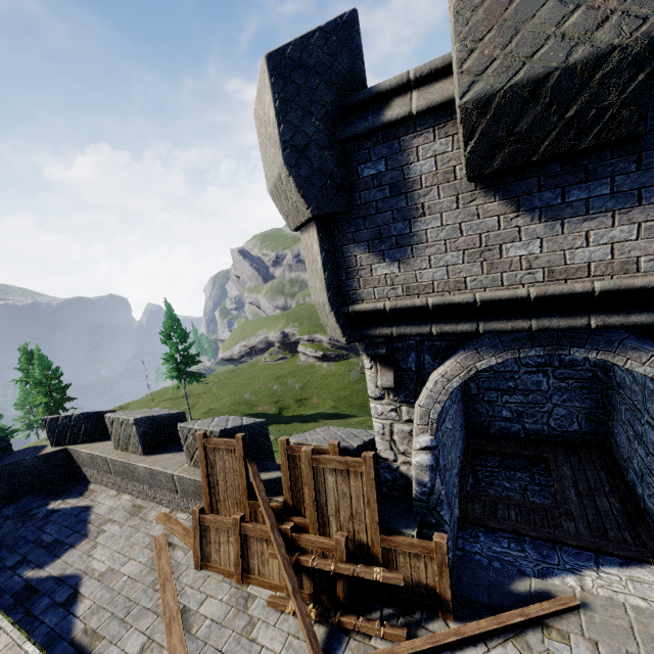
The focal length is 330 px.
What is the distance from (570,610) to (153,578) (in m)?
6.65

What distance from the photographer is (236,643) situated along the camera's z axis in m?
4.67

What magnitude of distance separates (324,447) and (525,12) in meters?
5.50

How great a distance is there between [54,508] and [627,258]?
12.6 metres

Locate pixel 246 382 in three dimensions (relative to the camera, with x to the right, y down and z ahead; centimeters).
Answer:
(-1348, 936, 5494)

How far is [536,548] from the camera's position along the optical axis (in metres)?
5.37

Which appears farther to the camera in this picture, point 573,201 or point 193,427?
point 193,427

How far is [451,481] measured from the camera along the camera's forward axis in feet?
18.0

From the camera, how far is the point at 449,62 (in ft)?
11.0

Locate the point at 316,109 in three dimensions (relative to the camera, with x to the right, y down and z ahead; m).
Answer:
(-0.13, -2.57, 3.87)

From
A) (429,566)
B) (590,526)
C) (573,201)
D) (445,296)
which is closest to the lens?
(573,201)

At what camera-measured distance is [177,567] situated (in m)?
6.11

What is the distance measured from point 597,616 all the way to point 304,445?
14.8ft

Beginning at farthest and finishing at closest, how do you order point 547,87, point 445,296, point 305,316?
point 305,316, point 445,296, point 547,87

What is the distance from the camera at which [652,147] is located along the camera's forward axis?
283 centimetres

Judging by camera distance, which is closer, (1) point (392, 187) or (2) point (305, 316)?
(1) point (392, 187)

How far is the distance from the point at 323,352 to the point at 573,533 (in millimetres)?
52104

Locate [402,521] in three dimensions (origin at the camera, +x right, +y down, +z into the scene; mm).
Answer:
(1143, 2963, 4977)

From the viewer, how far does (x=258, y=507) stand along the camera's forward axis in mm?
5941

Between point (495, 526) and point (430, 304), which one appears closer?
point (430, 304)

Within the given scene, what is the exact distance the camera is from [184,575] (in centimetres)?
590

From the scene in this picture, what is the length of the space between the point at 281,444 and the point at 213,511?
2.33 m

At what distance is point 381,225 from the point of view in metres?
4.05
